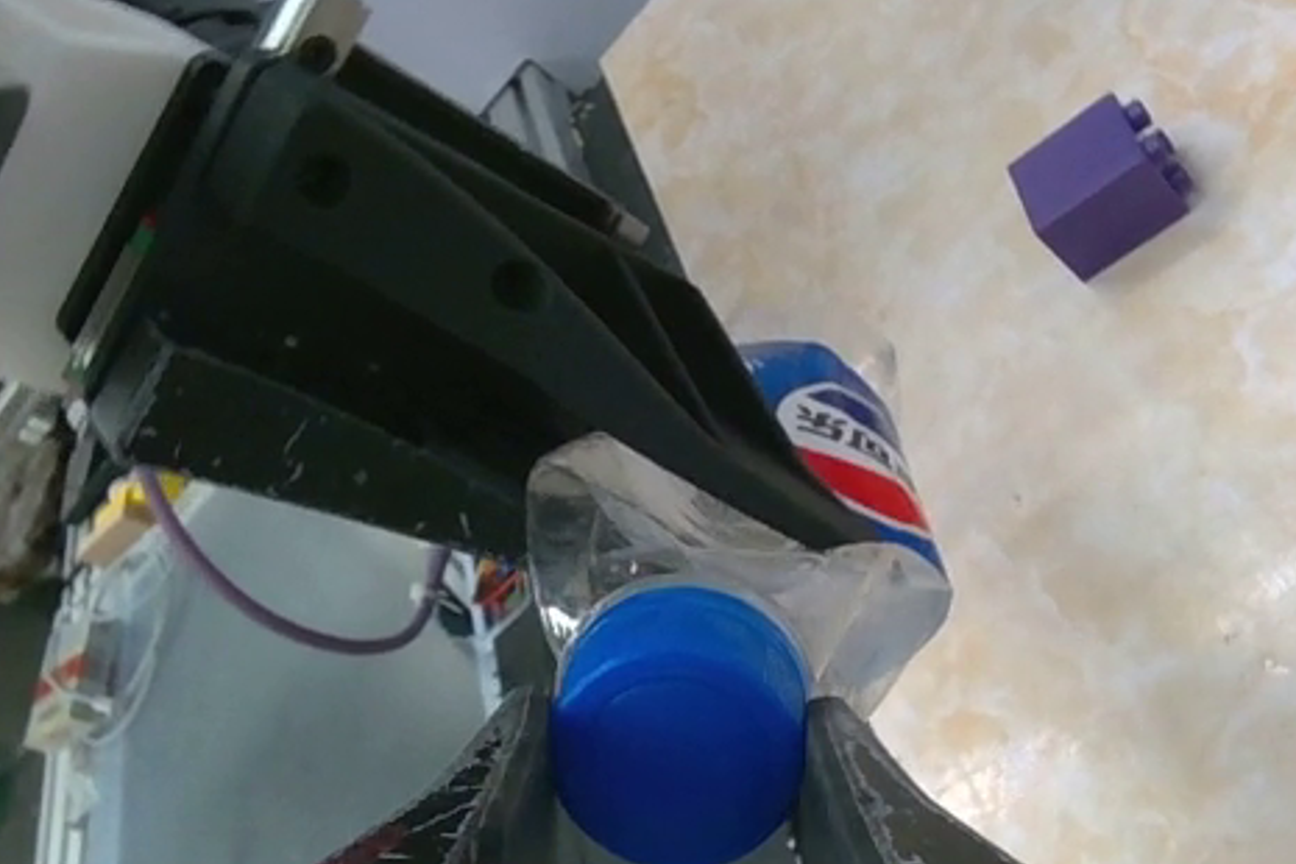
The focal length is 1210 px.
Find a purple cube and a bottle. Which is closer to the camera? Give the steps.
Purple cube: pixel (1099, 174), depth ≈ 35.5 cm
Bottle: pixel (714, 625), depth ≈ 13.8 cm
Comparison: 13.8 < 35.5
Closer: bottle
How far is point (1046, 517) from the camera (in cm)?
36.7
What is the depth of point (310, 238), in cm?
17.0
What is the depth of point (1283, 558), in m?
0.313
